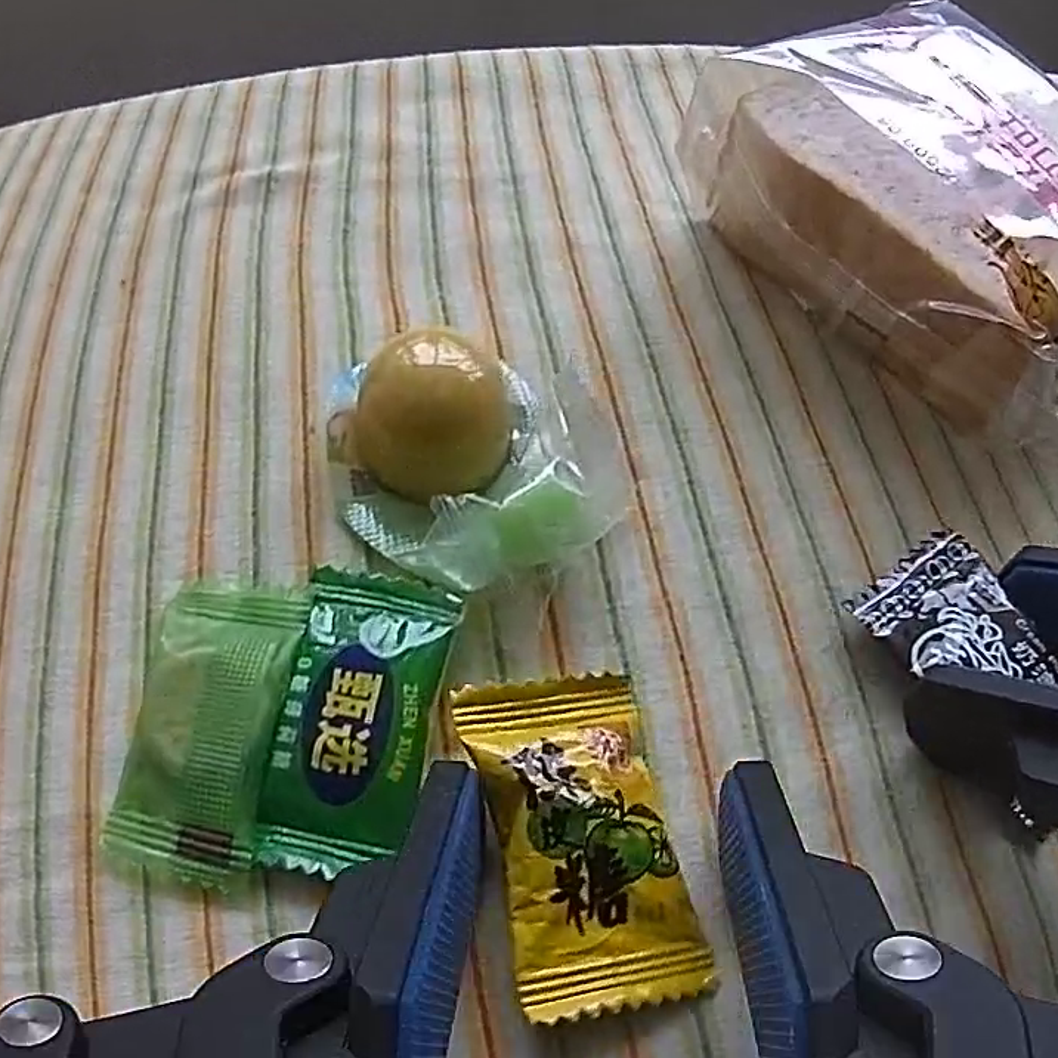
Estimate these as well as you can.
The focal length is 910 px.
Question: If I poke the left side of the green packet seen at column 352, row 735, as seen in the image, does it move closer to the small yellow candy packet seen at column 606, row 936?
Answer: yes

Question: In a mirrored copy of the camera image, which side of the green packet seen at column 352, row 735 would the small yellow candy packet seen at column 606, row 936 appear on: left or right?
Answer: left

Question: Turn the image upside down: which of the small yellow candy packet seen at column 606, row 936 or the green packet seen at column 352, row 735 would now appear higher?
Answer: the small yellow candy packet

